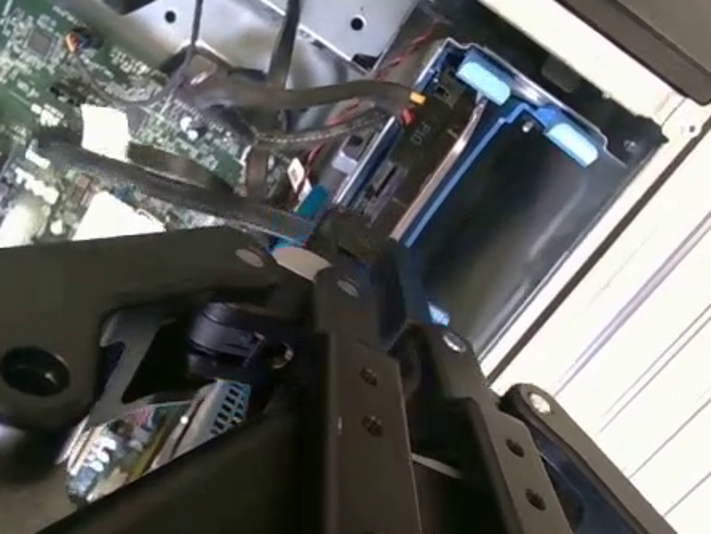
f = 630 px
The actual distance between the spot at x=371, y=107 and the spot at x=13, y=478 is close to 7.0 inches.
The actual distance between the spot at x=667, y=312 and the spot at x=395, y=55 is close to 9.4 inches.
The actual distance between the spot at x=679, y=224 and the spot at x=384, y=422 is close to 12.9 inches.
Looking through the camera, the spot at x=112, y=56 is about 12.7 inches away.
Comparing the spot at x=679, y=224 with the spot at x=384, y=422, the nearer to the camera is the spot at x=384, y=422.
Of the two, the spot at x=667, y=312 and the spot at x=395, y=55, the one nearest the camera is the spot at x=395, y=55.
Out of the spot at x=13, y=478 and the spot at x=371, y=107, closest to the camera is the spot at x=13, y=478.
